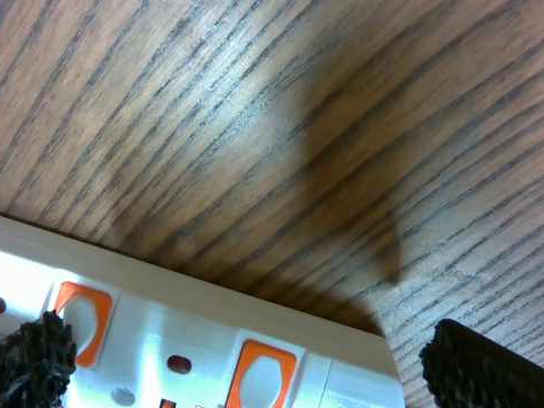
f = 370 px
Is the white power strip @ [188, 345] positioned to the left or right of the gripper in this frame? Return JSON. Answer: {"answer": "left"}
What vertical jog, in the gripper's frame, puts the fingertips in line with the white power strip @ [188, 345]? Measure in inches. Return JSON. Positive means up. Answer: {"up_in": -0.2}
